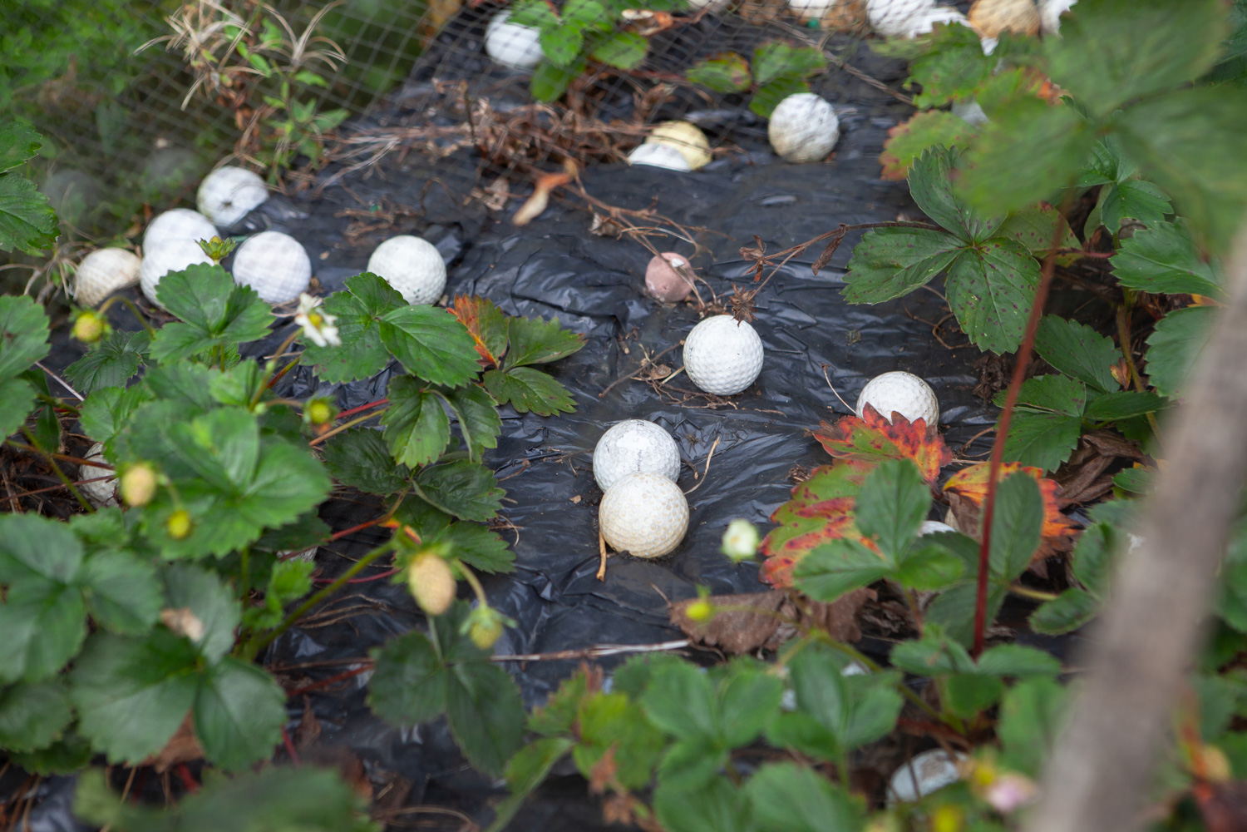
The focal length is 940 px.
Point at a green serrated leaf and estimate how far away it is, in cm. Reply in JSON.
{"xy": [356, 331], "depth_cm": 42.7}
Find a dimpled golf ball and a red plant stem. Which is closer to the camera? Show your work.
Dimpled golf ball: at (643, 515), depth ≈ 46.3 cm
Red plant stem: at (1004, 432), depth ≈ 33.9 cm
Compare the depths: 33.9 < 46.3
Answer: red plant stem
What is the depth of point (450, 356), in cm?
42.9
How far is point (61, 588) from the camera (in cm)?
33.4
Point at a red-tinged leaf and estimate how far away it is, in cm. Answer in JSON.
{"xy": [977, 492], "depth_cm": 44.6}
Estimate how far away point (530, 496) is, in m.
0.515
